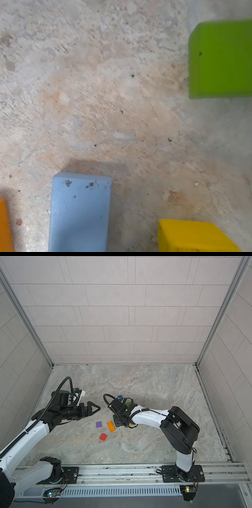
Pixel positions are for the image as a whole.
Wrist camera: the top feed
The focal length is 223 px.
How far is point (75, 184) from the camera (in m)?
0.11
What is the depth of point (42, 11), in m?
0.12
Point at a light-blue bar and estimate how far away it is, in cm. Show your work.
Position in the image: (80, 235)
Opposite edges: (49, 238), (106, 243)
Span in the image = sqrt((106 - 49)^2 + (243 - 238)^2) = 57 px
Actual span ≈ 2.9 cm
Distance = focal length * actual span / span in the image = 223 * 2.9 / 57 = 11.3 cm
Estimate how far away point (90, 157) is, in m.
0.12
